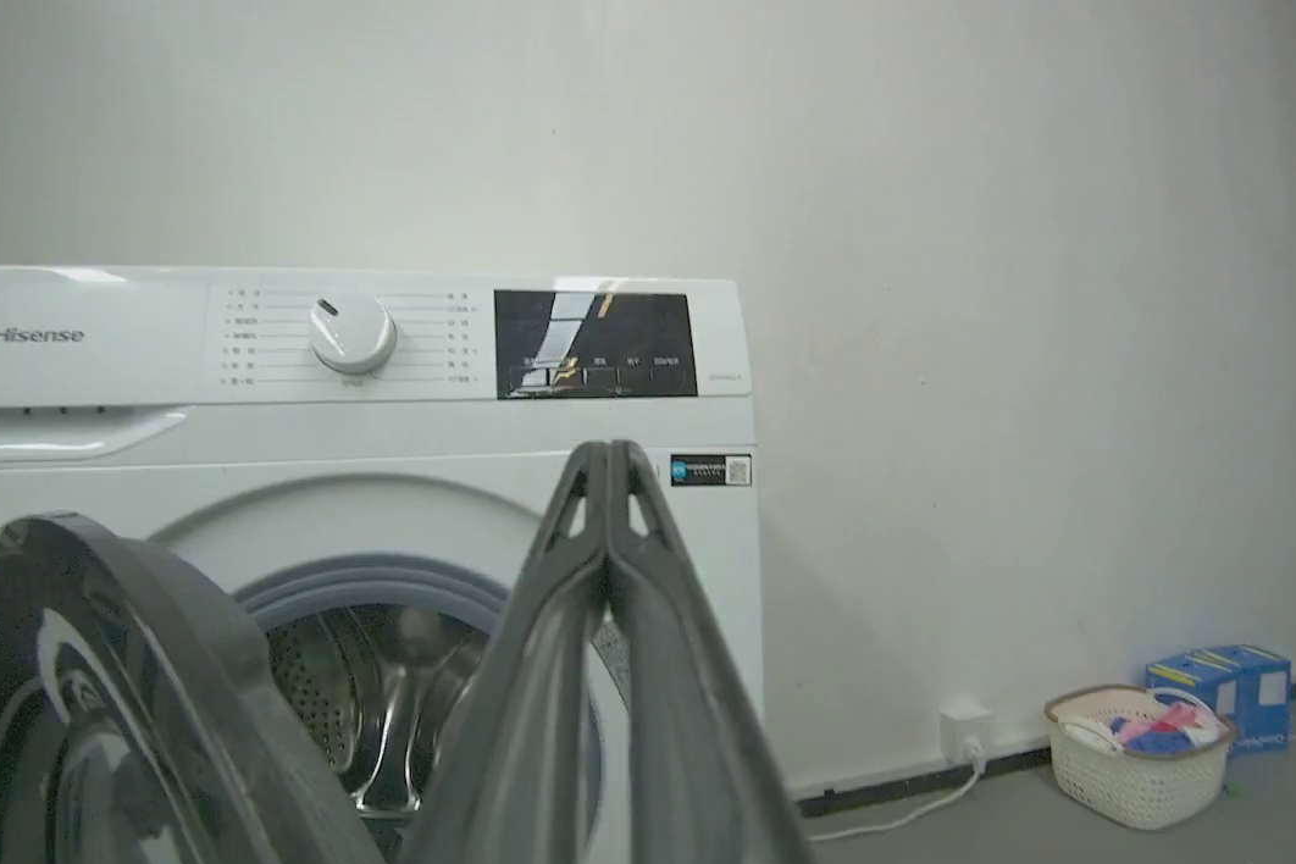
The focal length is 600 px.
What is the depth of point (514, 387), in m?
0.427
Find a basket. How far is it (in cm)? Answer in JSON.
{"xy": [1146, 788], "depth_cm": 96.1}
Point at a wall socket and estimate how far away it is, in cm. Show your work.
Location: (962, 715)
Endpoints: (967, 696), (967, 763)
Size in pixels = 763 - 696 = 67 px
Real size ~ 11.9 cm
Distance = focal length * real size / size in pixels = 600 * 11.9 / 67 = 106.6 cm
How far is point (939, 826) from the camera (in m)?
1.019
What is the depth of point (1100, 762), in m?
1.011
